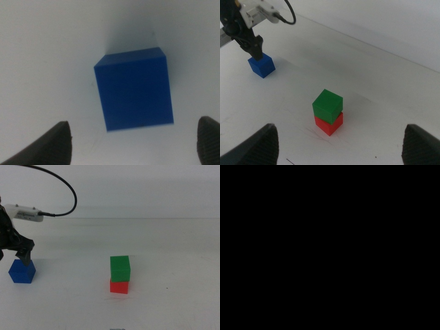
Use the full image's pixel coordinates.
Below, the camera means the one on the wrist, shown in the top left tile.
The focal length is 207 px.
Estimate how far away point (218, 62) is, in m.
0.189
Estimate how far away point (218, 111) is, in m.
0.201
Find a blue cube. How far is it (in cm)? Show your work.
Pixel: (134, 89)
Opposite edges: (99, 93), (169, 85)
Apparent size = sqrt((169 - 99)^2 + (93 - 85)^2) = 70 px
Actual size: about 5.0 cm
Depth = focal length * actual size / apparent size = 207 * 5.0 / 70 = 14.8 cm
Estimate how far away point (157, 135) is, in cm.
21.1
